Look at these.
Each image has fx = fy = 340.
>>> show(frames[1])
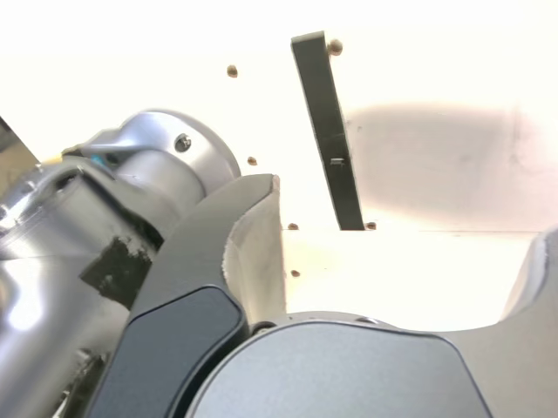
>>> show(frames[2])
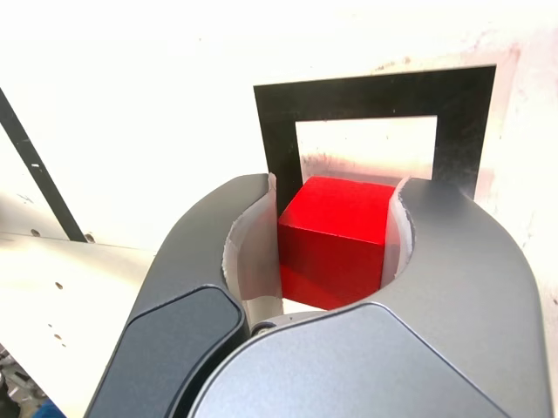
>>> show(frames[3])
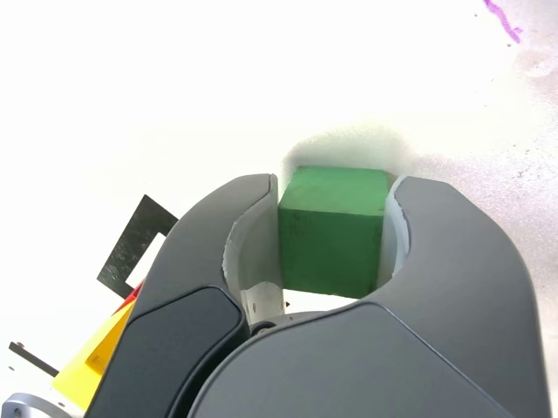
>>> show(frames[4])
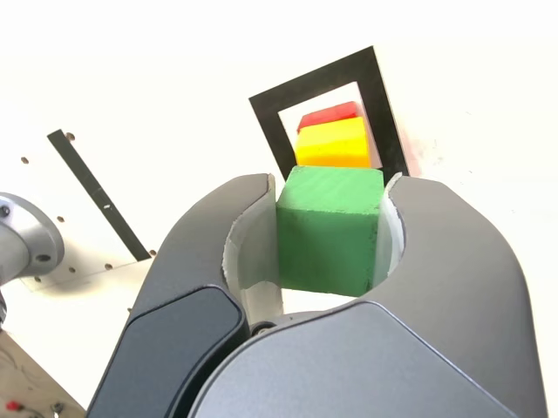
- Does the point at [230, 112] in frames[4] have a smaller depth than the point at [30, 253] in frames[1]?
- no
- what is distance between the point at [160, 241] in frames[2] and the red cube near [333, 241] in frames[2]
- 16.3 cm
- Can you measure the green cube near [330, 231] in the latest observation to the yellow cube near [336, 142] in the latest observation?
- 8.3 cm
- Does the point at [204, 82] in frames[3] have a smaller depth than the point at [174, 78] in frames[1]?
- yes
